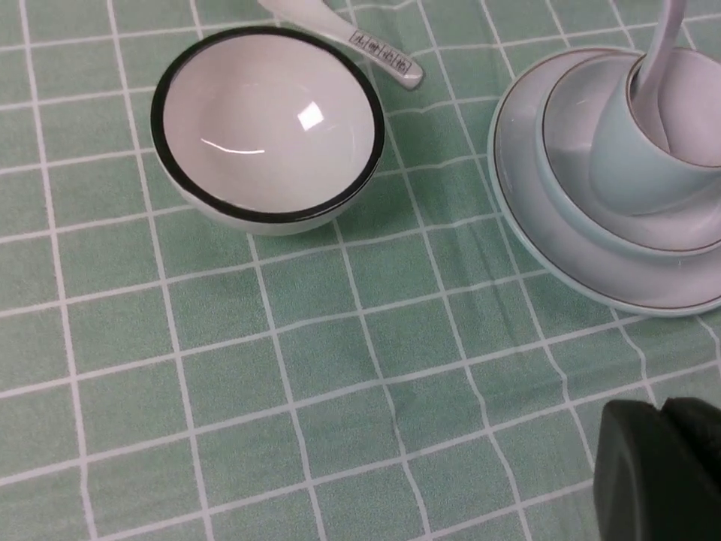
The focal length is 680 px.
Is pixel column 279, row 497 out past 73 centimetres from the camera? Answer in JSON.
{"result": false}

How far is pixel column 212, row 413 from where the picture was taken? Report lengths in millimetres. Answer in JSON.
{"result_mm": 332}

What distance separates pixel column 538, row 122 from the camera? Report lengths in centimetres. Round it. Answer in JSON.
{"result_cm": 37}

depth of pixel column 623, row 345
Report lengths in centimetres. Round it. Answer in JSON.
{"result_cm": 38}

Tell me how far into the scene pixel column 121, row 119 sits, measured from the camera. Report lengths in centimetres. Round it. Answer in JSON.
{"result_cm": 39}

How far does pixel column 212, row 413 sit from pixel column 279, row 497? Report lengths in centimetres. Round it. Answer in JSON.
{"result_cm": 5}

